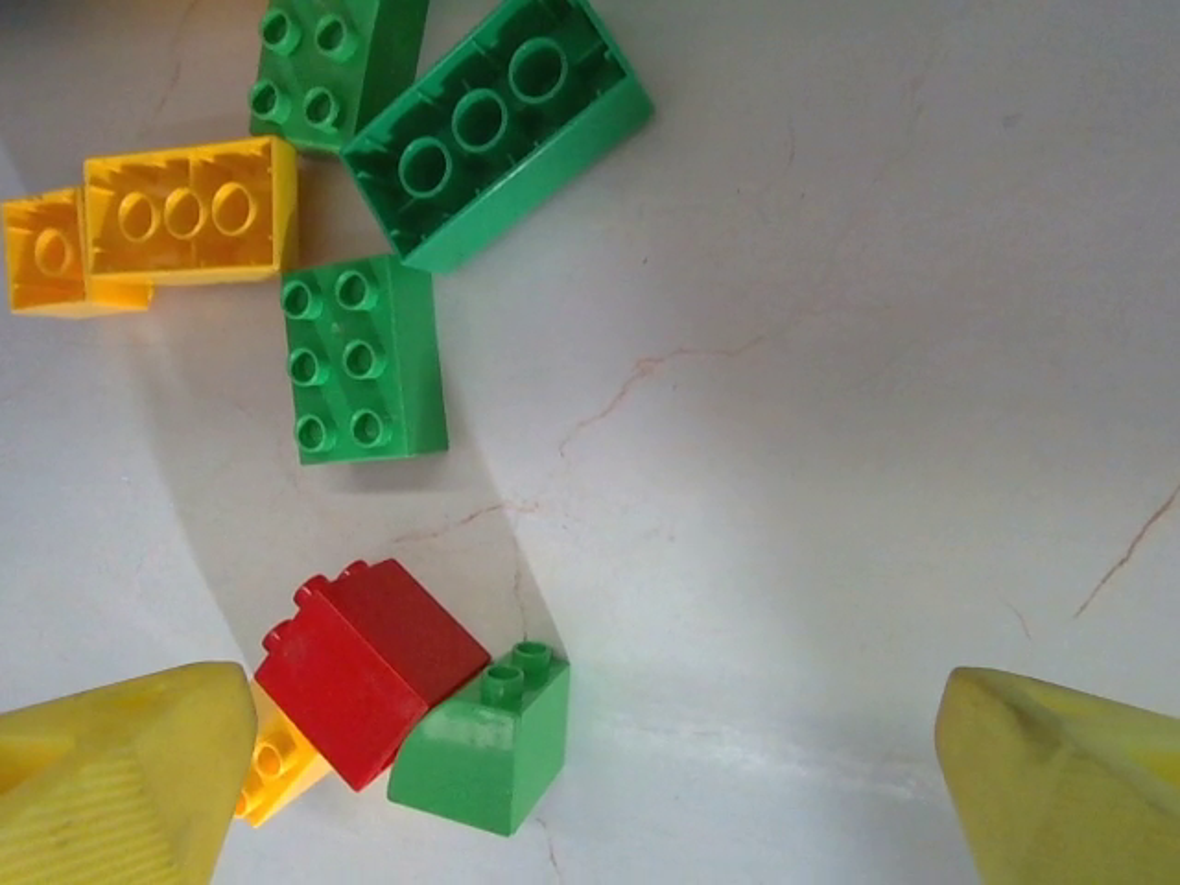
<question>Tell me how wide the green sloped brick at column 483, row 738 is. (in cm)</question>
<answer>The real-world width of the green sloped brick at column 483, row 738 is close to 4.4cm.</answer>
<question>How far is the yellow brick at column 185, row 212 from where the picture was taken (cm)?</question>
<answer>From the viewpoint of this photo, the yellow brick at column 185, row 212 is 18.5cm away.</answer>
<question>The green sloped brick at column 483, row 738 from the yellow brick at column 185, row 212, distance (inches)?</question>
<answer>The estimated distance from the yellow brick at column 185, row 212 to the green sloped brick at column 483, row 738 is 5.9in.</answer>
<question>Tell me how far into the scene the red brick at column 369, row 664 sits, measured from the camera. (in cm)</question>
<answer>Along the camera's viewing axis, the red brick at column 369, row 664 is 16.2cm out.</answer>
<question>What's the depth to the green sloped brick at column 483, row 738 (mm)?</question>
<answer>The z-distance from the camera to the green sloped brick at column 483, row 738 is 154mm.</answer>
